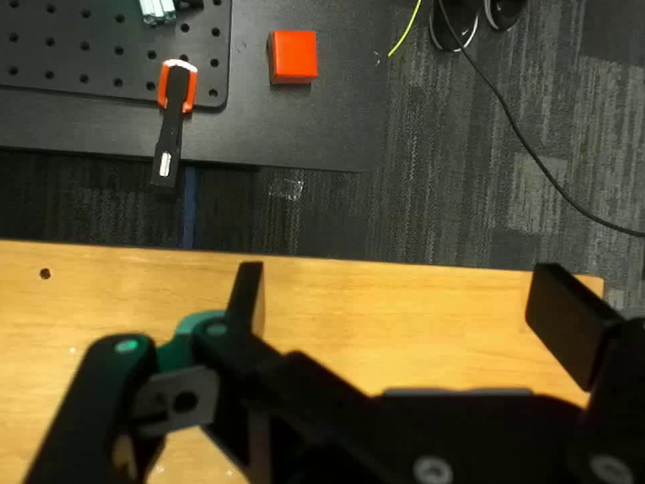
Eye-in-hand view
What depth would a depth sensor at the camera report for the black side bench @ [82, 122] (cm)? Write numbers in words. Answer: Forty-one centimetres
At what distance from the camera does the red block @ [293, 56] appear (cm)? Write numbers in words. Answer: Forty-three centimetres
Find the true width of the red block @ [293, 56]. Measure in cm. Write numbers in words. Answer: Four centimetres
